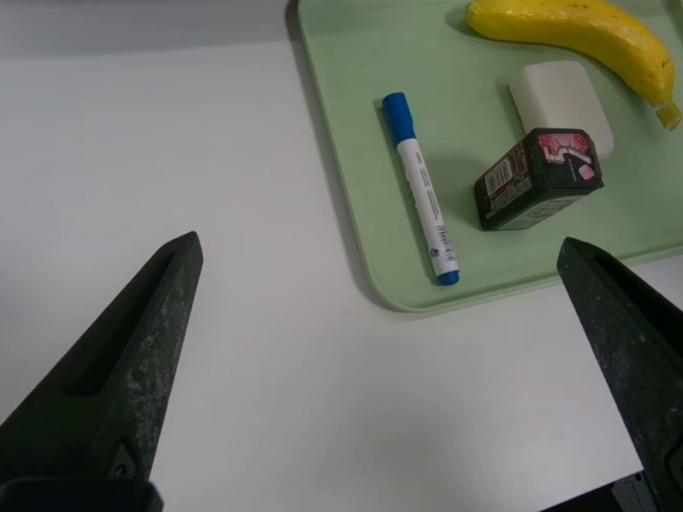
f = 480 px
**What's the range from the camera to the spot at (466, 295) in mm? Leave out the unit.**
337

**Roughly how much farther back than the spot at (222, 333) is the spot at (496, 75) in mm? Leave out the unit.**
105

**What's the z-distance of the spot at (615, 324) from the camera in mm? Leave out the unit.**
100

